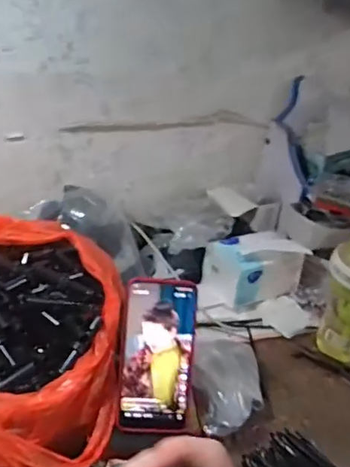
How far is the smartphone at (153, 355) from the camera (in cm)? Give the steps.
Edges: (166, 279), (157, 434)
Physical size across the line of sight ≈ 16.6 cm
Apparent size = sqrt((166 - 157)^2 + (434 - 279)^2) = 155 px
Focal length ≈ 510 px
Depth = focal length * physical size / apparent size = 510 * 16.6 / 155 = 54.6 cm
